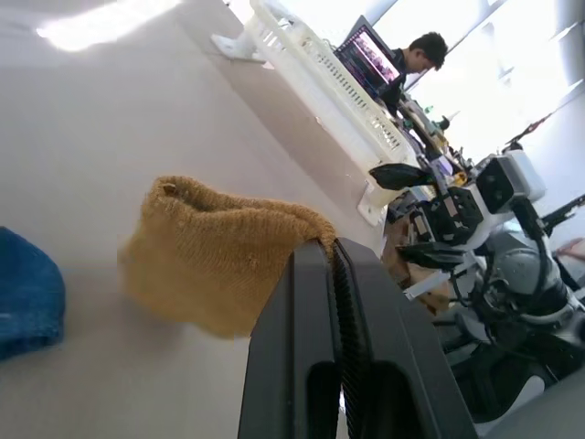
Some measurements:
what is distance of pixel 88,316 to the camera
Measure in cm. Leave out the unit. 19
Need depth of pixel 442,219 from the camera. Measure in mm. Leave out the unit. 368
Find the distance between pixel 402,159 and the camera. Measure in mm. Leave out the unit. 544
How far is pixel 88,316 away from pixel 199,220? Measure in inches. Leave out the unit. 5
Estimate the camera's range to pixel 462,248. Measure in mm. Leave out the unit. 365
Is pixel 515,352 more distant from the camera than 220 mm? yes
